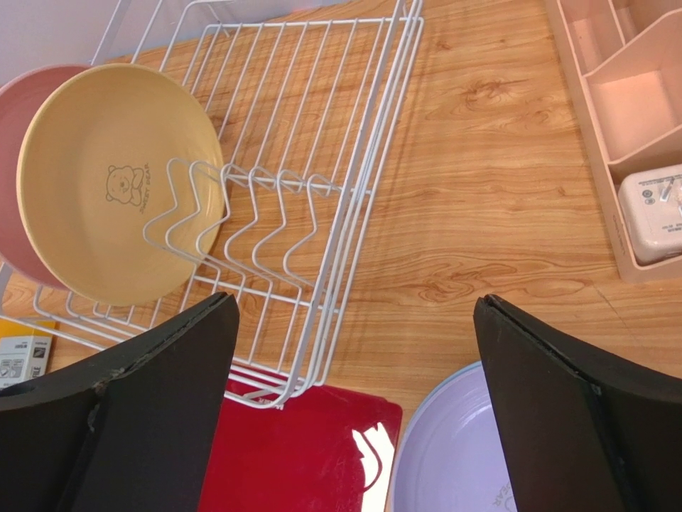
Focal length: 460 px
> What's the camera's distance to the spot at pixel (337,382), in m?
Depth: 0.40 m.
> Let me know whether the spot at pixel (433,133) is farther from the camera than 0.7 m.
no
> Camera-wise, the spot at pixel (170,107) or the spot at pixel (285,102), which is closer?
The spot at pixel (170,107).
